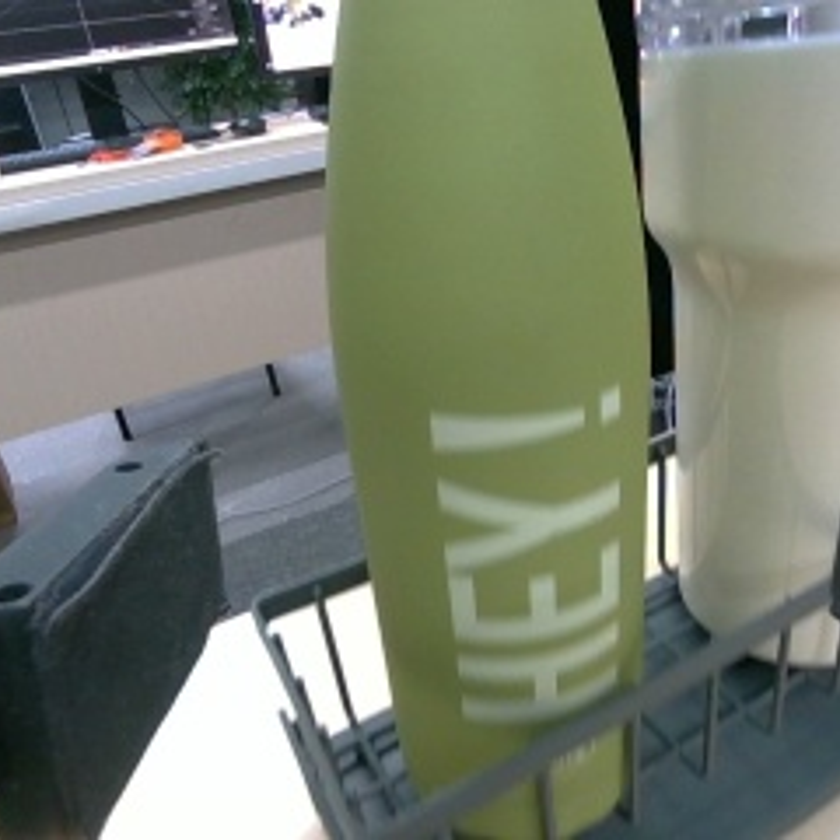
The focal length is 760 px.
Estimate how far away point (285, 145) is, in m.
1.403
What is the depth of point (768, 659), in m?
0.279
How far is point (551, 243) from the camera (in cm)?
13.2
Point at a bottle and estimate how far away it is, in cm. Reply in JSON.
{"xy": [488, 239], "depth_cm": 13.0}
